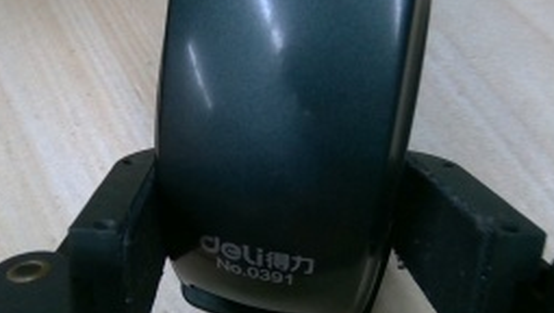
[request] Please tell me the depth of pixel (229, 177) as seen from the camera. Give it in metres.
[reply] 0.077 metres
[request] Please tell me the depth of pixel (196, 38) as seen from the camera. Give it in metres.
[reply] 0.075 metres
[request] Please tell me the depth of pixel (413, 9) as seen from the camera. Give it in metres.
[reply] 0.071 metres
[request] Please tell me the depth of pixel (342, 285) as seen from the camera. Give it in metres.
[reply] 0.081 metres
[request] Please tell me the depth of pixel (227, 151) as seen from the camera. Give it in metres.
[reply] 0.076 metres
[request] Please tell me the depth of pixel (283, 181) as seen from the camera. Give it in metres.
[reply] 0.075 metres
